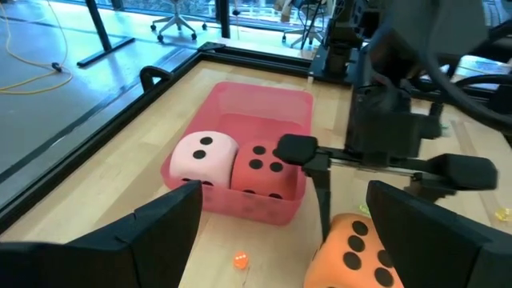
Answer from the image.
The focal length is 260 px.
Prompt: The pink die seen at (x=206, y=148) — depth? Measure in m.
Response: 0.33 meters

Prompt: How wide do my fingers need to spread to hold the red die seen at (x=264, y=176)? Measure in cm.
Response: 8 centimeters

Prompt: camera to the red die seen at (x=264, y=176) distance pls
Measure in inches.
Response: 12 inches

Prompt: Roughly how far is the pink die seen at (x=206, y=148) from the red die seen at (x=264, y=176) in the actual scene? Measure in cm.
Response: 8 centimeters

